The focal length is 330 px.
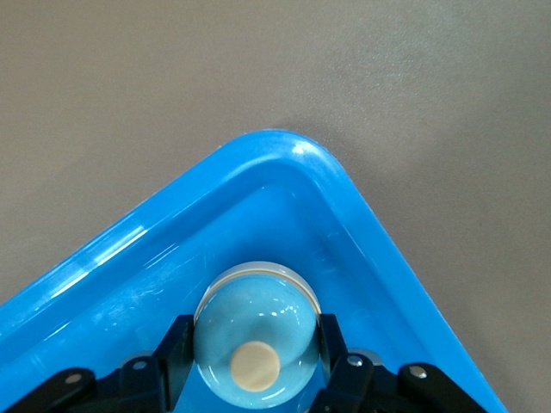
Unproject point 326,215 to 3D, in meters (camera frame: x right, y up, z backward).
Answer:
(0.023, -0.004, -0.154)

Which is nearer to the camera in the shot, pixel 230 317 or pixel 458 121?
pixel 230 317

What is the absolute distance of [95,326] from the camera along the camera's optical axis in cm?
17.7

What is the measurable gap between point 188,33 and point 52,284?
135 millimetres

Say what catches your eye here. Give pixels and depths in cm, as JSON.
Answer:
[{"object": "tray", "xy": [353, 215], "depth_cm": 14.0}]

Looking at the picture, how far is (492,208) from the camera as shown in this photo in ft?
0.564

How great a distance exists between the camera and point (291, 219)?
172 mm

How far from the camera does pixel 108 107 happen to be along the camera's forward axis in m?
0.173

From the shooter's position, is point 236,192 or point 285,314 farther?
point 236,192

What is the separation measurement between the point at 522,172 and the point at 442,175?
4.1 centimetres

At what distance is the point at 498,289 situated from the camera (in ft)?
0.575

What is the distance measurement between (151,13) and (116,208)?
10.3cm

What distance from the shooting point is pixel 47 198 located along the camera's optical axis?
17.8 centimetres

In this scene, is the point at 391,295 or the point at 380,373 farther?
the point at 391,295

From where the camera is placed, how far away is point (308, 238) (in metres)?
0.172

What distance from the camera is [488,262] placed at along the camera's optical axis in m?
0.174

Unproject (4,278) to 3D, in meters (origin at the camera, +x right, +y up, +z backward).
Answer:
(-0.151, -0.039, -0.182)

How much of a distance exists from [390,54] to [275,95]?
61mm
